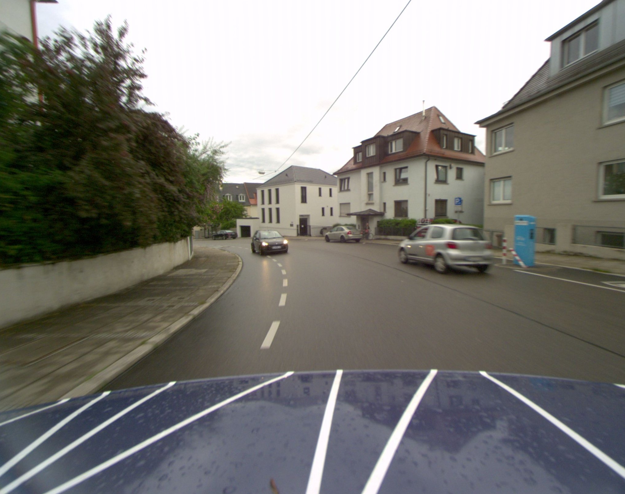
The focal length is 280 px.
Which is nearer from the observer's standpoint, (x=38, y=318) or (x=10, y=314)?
(x=10, y=314)

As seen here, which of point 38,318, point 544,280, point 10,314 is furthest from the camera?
point 544,280

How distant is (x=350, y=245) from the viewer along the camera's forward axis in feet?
69.0

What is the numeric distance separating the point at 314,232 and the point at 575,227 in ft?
107

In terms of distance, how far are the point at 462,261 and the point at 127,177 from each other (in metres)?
7.44

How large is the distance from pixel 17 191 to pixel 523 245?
41.4ft

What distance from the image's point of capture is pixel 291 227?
133 ft

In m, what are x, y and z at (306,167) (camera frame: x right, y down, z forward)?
(-0.73, -13.10, 45.51)

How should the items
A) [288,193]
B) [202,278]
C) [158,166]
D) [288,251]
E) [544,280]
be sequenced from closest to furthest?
[158,166]
[544,280]
[202,278]
[288,251]
[288,193]

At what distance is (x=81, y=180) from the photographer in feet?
16.1

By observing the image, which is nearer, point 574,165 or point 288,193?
point 574,165

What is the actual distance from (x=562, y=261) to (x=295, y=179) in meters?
33.2

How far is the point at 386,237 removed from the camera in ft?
83.7

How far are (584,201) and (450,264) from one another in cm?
894

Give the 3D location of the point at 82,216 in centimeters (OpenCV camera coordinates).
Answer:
(-430, -59, 574)

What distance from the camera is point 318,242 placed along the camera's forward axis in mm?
26456

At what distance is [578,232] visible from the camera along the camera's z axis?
36.1 ft

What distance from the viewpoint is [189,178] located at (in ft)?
27.4

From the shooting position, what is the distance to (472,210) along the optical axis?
1005 inches

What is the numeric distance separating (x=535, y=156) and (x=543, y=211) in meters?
2.93

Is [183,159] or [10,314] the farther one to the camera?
[183,159]

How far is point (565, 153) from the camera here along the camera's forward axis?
37.6 feet

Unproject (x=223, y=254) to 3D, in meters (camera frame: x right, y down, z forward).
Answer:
(-6.00, 0.46, 20.08)
